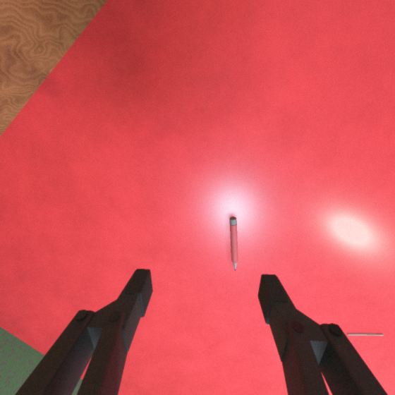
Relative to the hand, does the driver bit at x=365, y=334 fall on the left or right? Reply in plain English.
The side of the gripper that the driver bit at x=365, y=334 is on is the right.
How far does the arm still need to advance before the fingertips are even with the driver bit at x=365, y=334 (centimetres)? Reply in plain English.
The driver bit at x=365, y=334 lies ahead of the gripper tips, along the gripper axis, by 16.0 centimetres.
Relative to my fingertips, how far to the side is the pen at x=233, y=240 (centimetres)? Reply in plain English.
The left-right offset of the pen at x=233, y=240 with respect to the end effector is 4.3 centimetres to the right.
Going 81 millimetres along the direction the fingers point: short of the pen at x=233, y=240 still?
Yes
